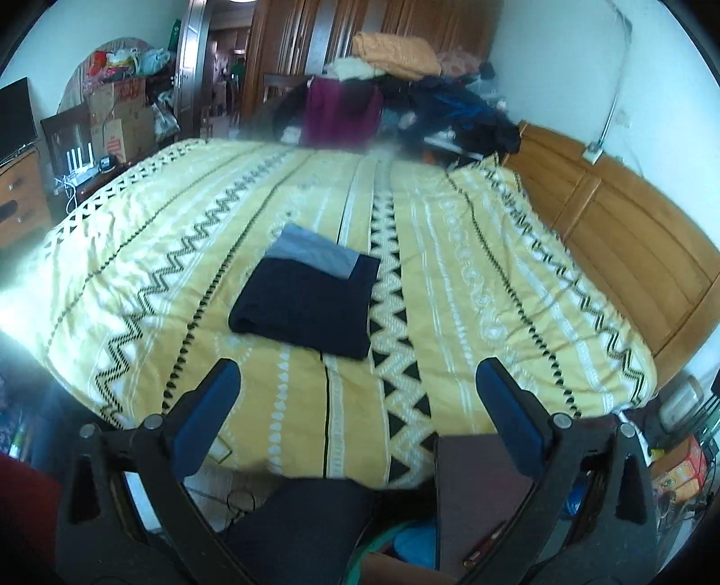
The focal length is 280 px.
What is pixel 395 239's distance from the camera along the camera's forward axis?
773 millimetres

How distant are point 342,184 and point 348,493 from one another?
96.7 cm

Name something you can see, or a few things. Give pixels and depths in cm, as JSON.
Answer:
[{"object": "dark wooden stand", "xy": [477, 495], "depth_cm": 23.9}, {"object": "garment", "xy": [311, 302], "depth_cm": 49.3}]

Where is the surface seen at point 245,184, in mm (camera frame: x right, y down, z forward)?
(-377, -358, 844)

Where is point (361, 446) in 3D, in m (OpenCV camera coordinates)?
(0.007, 0.214, 0.336)

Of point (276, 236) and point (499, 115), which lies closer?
point (276, 236)

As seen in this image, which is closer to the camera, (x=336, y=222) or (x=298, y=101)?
(x=336, y=222)

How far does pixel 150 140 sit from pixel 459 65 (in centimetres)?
218.8

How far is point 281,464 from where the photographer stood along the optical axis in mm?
300

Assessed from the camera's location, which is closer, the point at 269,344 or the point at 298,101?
the point at 269,344

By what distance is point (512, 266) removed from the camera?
691 mm

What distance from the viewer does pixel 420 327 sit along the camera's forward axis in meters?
0.54

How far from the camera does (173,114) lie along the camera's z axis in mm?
1492

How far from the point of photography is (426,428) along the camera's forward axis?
36.4cm

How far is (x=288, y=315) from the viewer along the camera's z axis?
45.9 cm

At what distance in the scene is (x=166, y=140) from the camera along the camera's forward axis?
59.50 inches

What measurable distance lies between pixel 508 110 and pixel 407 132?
76.8cm

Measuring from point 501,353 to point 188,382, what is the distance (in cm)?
58.3
